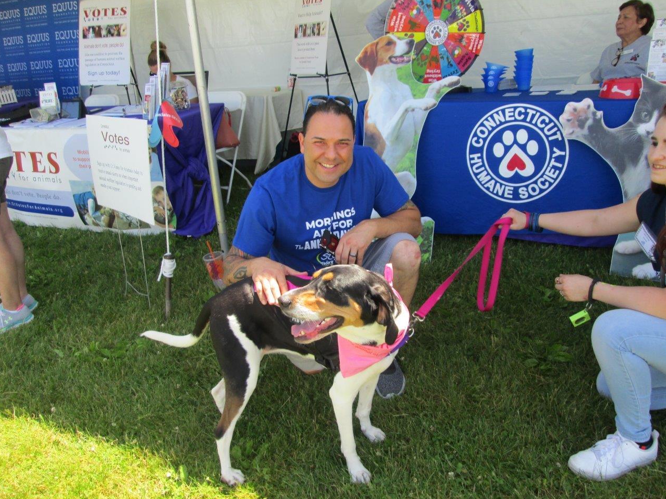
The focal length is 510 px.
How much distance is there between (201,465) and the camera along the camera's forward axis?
2135 millimetres

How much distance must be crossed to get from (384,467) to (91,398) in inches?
61.4

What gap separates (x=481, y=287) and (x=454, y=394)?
0.53m

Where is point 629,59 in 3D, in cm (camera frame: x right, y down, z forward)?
(250, -160, 426)

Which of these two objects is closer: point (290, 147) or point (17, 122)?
point (17, 122)

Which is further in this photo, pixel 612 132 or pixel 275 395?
pixel 612 132

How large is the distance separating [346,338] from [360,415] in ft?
1.89

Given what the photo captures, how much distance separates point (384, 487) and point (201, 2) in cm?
700

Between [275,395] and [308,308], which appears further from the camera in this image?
[275,395]

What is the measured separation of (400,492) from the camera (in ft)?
6.43

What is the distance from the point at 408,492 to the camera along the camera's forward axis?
1.95 metres

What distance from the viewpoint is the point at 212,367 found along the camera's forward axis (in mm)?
2741

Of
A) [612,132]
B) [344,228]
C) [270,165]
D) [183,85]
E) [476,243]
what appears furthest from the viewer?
[270,165]

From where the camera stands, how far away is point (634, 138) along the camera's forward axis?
10.6ft

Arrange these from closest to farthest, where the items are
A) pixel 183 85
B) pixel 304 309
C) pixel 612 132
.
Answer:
pixel 304 309 → pixel 612 132 → pixel 183 85

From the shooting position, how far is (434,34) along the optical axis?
3.79m

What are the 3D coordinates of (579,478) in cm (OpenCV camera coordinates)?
(94, 88, 193)

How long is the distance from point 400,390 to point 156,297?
192cm

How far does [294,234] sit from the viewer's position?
239 cm

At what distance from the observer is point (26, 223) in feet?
17.0

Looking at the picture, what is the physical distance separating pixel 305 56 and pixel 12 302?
4294mm

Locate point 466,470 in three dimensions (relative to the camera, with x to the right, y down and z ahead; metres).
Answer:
(0.54, 0.89, 2.02)

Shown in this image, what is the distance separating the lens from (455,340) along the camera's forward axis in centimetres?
284
